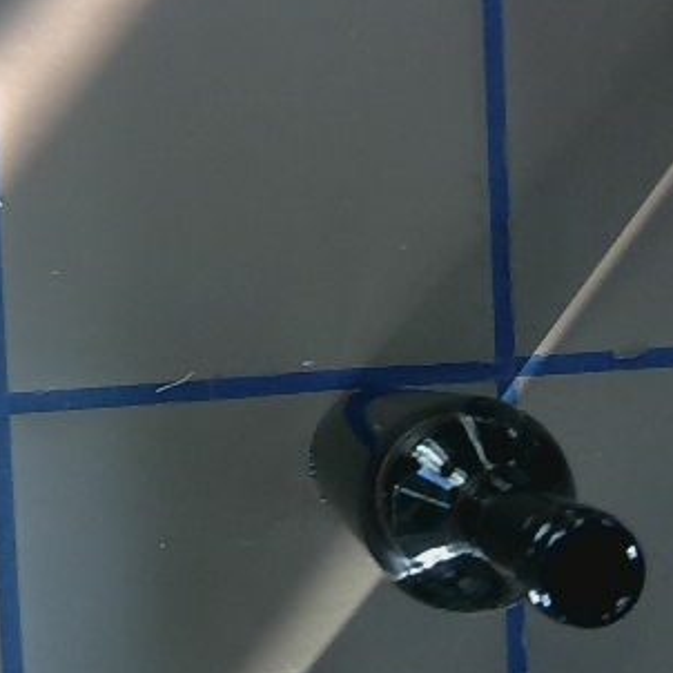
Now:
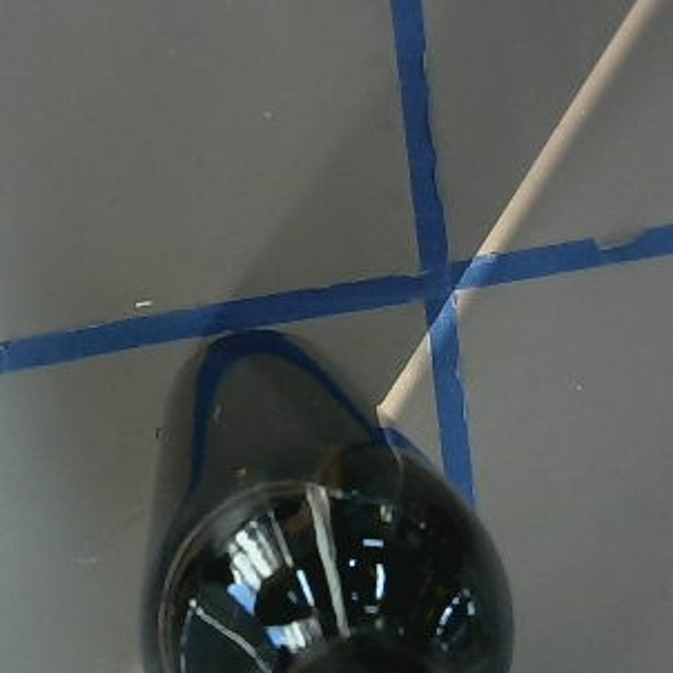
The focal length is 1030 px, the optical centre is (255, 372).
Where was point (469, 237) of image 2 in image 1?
[529, 341]
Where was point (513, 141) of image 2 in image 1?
[562, 281]
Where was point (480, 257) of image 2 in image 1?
[535, 356]
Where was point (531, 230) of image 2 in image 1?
[570, 341]
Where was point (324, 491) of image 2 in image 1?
[470, 417]
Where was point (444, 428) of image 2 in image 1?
hidden
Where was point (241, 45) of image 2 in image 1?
[391, 202]
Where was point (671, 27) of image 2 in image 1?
[667, 219]
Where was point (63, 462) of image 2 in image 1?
[240, 468]
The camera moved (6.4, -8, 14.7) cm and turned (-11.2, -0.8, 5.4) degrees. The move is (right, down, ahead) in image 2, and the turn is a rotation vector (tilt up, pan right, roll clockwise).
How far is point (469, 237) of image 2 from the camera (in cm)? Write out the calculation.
In image 1: (529, 341)
Lens distortion: small
Corrected for the turn = (529, 341) rotated by (11.2, 0.8, -5.4) degrees = (538, 108)
Disparity in y = 108 − 237 = -129 px
Pixels from centre = 108 − 372 = -264 px
Depth = (focal length × move down − pixels from centre × move ahead) ÷ disparity = (1030 × (-8) − (-264) × 14.7) ÷ (-129) = (-8240 − (-3880.8)) ÷ (-129) = -4359.2 ÷ (-129) = 33.8 cm
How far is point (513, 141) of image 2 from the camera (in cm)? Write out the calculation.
In image 1: (562, 281)
Lens distortion: small
Corrected for the turn = (562, 281) rotated by (11.2, 0.8, -5.4) degrees = (570, 40)
Disparity in y = 40 − 141 = -101 px
Pixels from centre = 40 − 372 = -332 px
Depth = (focal length × move down − pixels from centre × move ahead) ÷ disparity = (1030 × (-8) − (-332) × 14.7) ÷ (-101) = (-8240 − (-4880.4)) ÷ (-101) = -3359.6 ÷ (-101) = 33.3 cm
